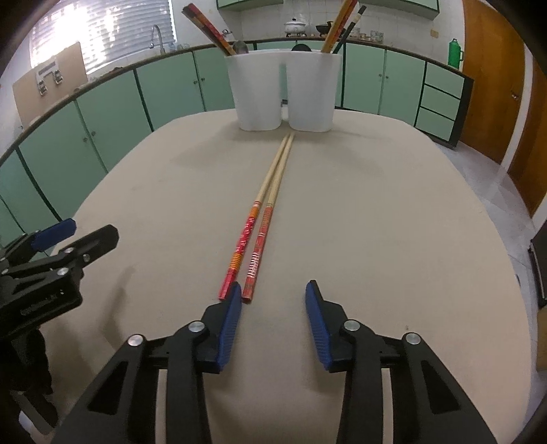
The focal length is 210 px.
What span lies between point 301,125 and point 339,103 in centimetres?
188.1

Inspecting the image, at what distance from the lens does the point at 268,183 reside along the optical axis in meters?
0.194

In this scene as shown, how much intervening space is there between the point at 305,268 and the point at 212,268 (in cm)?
6.4

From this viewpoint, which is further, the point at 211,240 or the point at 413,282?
the point at 211,240

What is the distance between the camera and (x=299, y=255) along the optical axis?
0.144 m

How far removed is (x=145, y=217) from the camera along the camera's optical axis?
183 millimetres

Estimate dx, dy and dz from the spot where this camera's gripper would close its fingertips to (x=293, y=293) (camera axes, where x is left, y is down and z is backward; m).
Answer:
(-0.011, 0.002, 0.003)

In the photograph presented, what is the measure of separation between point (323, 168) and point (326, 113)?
0.107 meters

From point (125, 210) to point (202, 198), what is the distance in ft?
0.325

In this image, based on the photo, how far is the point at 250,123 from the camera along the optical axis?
0.904 feet

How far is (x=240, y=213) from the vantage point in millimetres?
175

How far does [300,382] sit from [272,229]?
0.110 m

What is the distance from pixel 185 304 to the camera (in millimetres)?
125

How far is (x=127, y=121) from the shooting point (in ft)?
3.114

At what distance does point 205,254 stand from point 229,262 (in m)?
0.020

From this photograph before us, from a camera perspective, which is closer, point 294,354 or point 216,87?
point 294,354

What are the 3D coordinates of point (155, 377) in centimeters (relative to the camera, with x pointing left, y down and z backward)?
(4.7, 5.7, -5.8)

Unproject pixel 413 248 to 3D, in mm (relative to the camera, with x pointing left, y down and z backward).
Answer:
(-110, 13, -139)

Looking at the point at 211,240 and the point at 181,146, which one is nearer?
the point at 211,240

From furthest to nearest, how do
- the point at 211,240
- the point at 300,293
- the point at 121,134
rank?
1. the point at 121,134
2. the point at 211,240
3. the point at 300,293

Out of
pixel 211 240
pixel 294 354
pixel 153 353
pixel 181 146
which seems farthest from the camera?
pixel 181 146

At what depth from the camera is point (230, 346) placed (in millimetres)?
82

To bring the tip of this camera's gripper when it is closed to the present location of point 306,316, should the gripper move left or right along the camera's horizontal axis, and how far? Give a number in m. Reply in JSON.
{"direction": "right", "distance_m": 0.019}

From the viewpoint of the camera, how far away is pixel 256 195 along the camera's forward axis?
0.188 meters

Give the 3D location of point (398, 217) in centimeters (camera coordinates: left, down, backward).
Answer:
(-11.0, -1.3, -16.1)

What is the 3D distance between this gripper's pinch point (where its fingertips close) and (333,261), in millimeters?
45

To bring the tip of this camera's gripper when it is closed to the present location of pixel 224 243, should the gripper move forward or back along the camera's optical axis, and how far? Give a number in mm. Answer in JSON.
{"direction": "forward", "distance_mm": 26}
